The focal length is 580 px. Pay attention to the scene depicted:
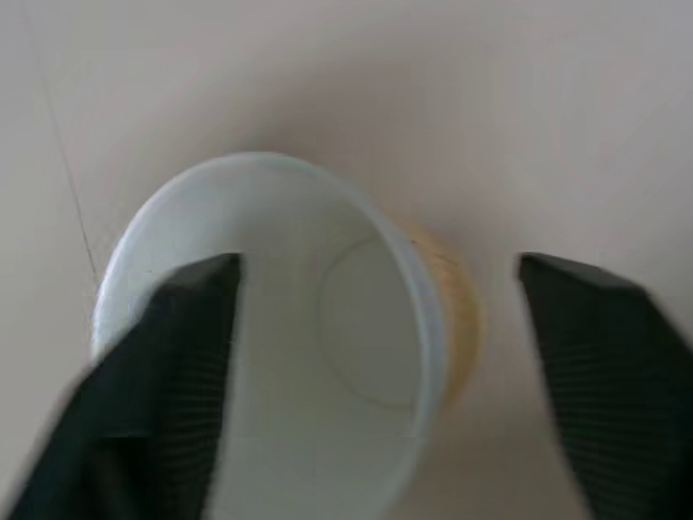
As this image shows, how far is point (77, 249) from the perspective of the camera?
9.91 inches

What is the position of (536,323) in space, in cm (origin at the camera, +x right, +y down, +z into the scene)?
(3.2, 1.1, 10.2)

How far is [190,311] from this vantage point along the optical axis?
75mm

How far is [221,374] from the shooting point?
89 mm

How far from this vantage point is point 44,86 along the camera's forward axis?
10.25 inches

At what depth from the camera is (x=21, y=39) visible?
267 mm

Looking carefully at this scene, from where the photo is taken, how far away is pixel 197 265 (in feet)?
0.313

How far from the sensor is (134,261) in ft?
0.374

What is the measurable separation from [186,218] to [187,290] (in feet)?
0.140

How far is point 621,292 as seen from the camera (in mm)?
80

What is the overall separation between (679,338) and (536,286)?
0.096 feet

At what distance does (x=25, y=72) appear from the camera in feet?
0.875

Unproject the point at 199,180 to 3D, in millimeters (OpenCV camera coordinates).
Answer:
(-29, -16, 113)

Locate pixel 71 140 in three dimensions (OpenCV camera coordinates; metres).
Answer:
(-0.124, -0.054, 0.253)
